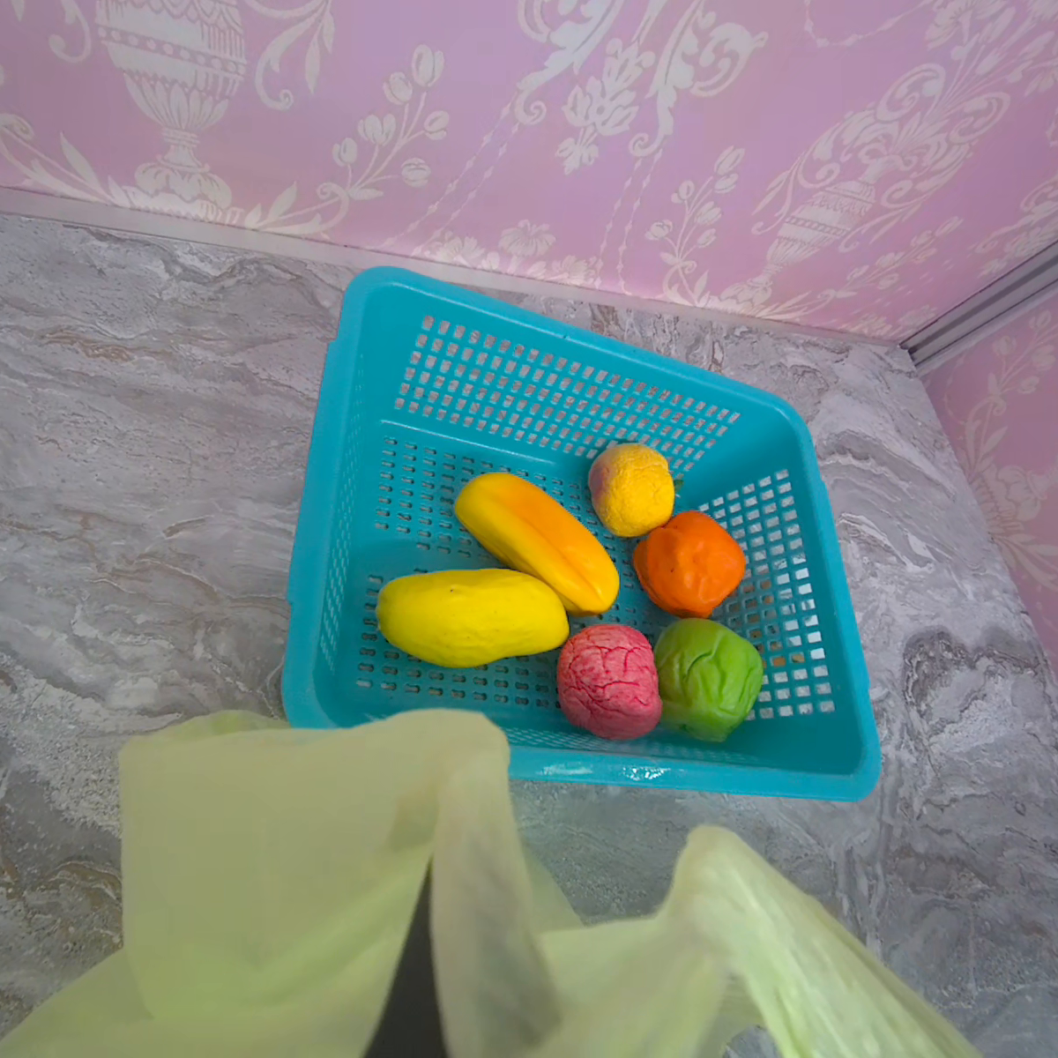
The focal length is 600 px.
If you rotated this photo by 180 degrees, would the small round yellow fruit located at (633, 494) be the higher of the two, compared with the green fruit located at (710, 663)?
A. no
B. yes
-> A
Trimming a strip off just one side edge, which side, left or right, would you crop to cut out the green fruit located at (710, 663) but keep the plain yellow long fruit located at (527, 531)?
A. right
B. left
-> A
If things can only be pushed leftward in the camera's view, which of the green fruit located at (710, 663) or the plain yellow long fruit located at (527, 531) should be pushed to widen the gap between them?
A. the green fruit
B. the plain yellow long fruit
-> B
